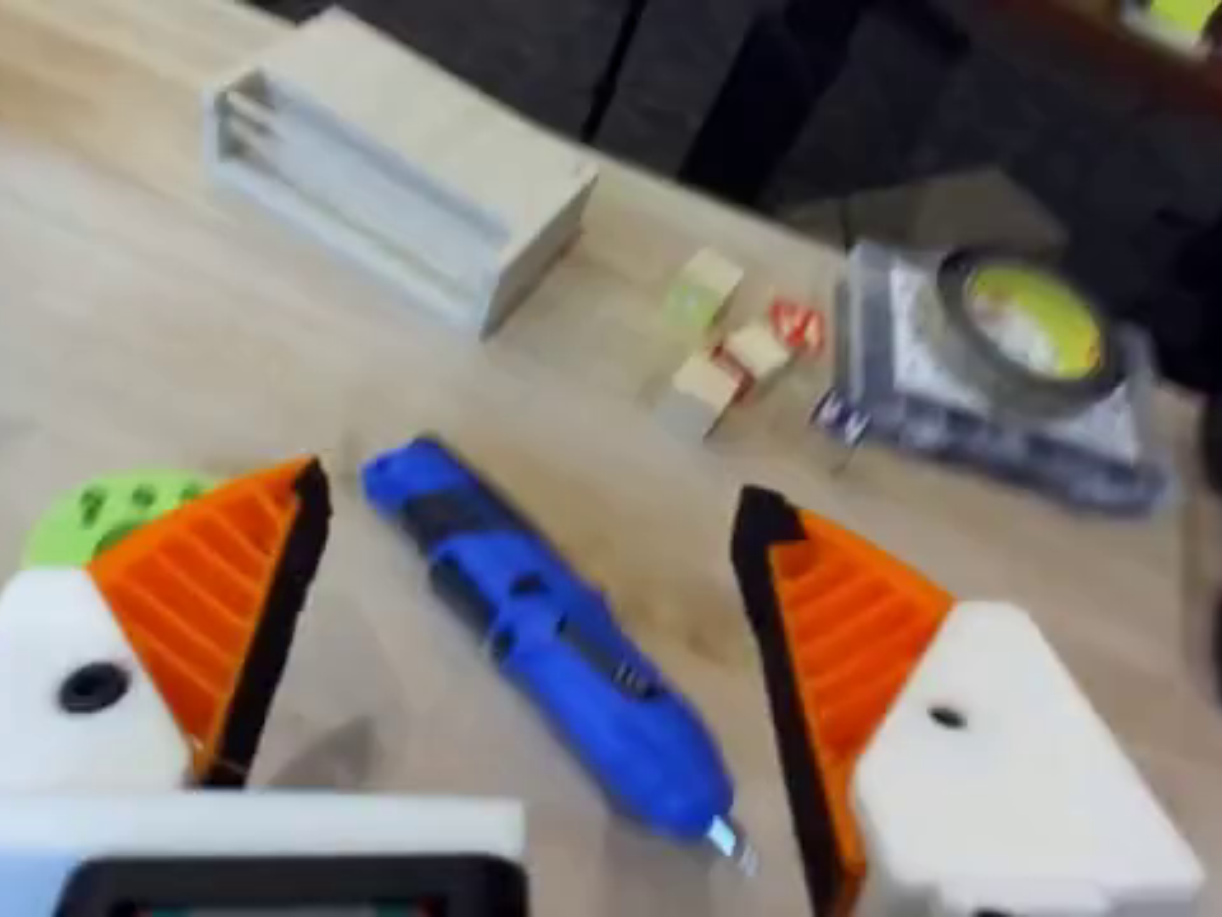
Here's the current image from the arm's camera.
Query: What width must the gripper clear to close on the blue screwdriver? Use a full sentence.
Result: From the image, the width of the blue screwdriver is estimated at 4.9cm.
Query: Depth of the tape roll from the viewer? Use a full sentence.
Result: Measured from the camera, the tape roll is 54.5cm away.
